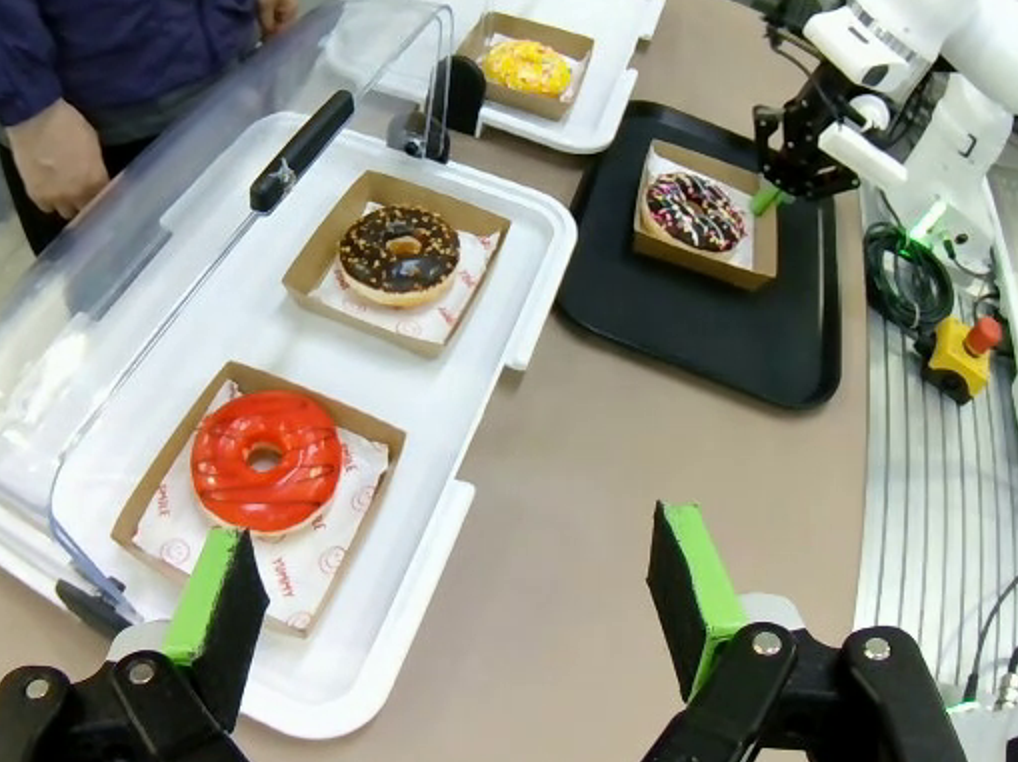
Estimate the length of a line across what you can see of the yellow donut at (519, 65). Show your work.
Real span ≈ 9.0 cm
Edges: (484, 59), (569, 73)
Span in the image = √((569 − 484)² + (73 − 59)²) = 86 px
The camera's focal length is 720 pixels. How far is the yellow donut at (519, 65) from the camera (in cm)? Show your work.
Depth = focal length × real span ÷ span in the image = 720 × 9.0 ÷ 86 = 75.3 cm
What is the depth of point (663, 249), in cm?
59.4
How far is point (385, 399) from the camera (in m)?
0.495
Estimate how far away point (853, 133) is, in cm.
46.3
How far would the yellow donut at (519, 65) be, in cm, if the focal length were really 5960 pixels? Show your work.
Depth = focal length × real span ÷ span in the image = 5960 × 9.0 ÷ 86 = 623.7 cm
